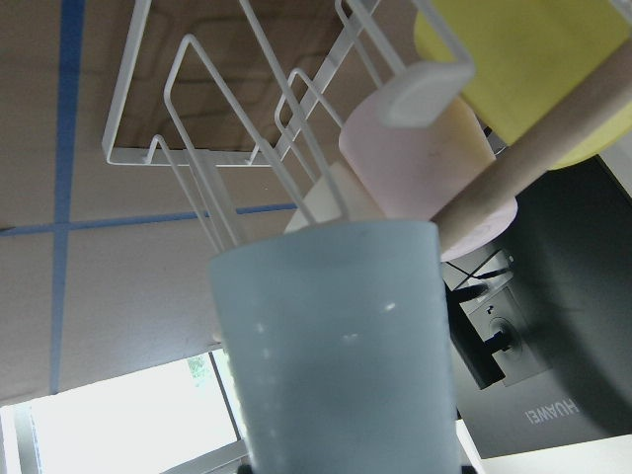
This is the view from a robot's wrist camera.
- please estimate depth for the pale blue cup at pixel (335, 347)
Tell me briefly. It may not be in the frame, in which case answer skip.
- 4.0 inches, roughly.
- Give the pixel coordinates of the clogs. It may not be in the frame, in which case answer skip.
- skip
- Find the real distance, not the image one, between the point at (413, 384) and the point at (371, 53). Tell me briefly.
- The distance is about 10.5 inches.
- Guess how far the point at (597, 19) is from the lens. Tell me briefly.
- Somewhere near 6.0 inches.
